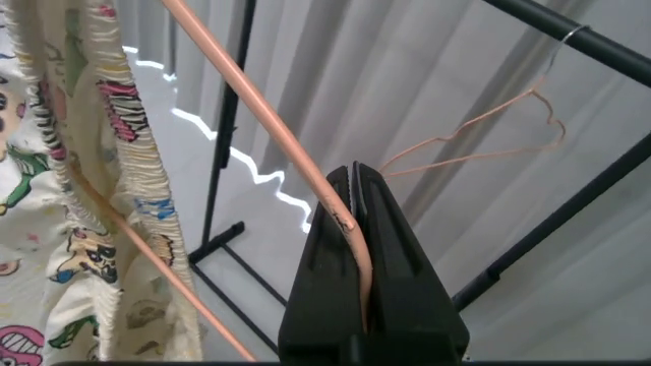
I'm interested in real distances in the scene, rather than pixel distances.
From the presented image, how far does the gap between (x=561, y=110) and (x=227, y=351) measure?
3.814 feet

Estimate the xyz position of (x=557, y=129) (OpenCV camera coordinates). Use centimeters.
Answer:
(58.6, -13.3, 81.3)

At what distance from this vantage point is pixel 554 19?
1.330ft

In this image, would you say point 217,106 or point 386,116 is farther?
point 217,106

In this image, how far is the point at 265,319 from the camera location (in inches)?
45.18

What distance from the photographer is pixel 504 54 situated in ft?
2.699

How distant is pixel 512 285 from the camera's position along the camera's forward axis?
1.036m

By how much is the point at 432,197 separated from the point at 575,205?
619mm

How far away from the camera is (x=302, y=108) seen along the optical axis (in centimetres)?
130.8

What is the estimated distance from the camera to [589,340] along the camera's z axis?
0.952 m

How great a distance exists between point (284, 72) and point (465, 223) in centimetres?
85.9

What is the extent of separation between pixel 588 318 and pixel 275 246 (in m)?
1.064

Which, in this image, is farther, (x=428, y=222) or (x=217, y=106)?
(x=217, y=106)

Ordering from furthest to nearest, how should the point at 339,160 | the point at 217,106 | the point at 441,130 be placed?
the point at 217,106, the point at 339,160, the point at 441,130

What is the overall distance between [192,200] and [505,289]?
1214 mm

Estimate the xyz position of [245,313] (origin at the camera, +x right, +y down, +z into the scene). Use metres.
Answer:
(-0.272, 0.456, 1.140)

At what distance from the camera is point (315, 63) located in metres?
1.193

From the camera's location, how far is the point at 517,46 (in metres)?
0.797

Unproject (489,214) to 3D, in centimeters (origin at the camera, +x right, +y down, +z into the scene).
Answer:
(50.5, 9.5, 99.6)

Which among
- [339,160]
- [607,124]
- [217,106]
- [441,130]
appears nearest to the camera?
[607,124]

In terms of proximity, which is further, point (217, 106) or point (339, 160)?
point (217, 106)

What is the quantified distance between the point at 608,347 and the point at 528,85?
78.6 cm

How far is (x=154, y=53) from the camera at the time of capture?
6.147 ft
